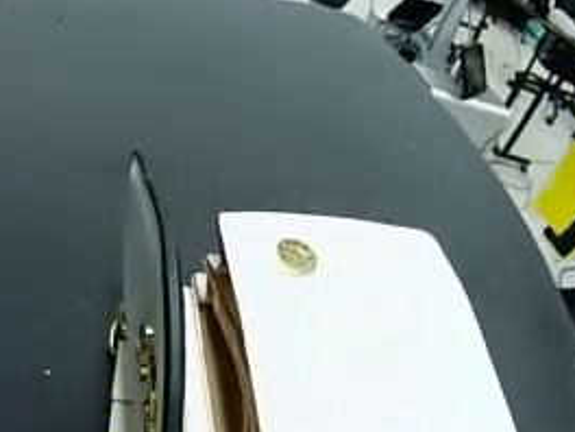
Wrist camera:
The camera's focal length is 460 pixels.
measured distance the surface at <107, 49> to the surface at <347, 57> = 263 mm
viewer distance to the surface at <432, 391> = 165 mm
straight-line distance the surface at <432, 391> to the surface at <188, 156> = 226 mm
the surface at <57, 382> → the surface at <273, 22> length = 483 mm
